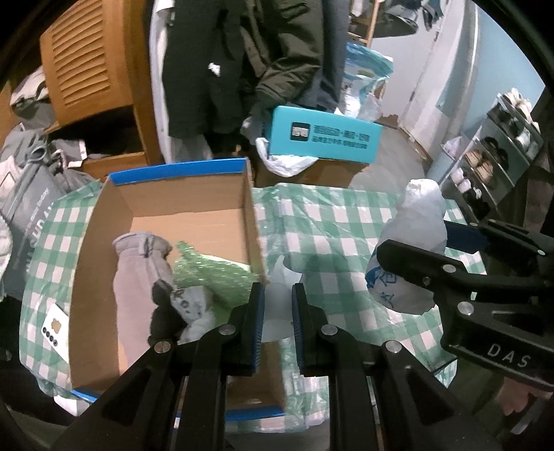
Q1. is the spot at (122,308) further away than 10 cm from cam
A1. Yes.

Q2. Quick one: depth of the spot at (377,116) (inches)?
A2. Approximately 22.8 in.

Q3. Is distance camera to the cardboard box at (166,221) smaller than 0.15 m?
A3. No.

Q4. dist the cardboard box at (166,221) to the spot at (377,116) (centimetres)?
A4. Approximately 70.0 cm.

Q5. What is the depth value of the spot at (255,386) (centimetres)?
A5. Approximately 22.3 cm.

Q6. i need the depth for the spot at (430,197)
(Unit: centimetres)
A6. Approximately 11.2 cm.

